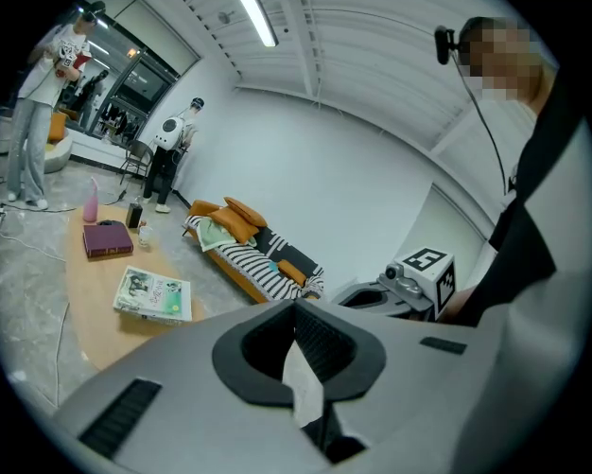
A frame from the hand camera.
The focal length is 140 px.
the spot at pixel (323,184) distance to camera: 1.76 m
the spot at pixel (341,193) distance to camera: 1.71 m
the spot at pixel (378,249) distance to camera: 1.60 m
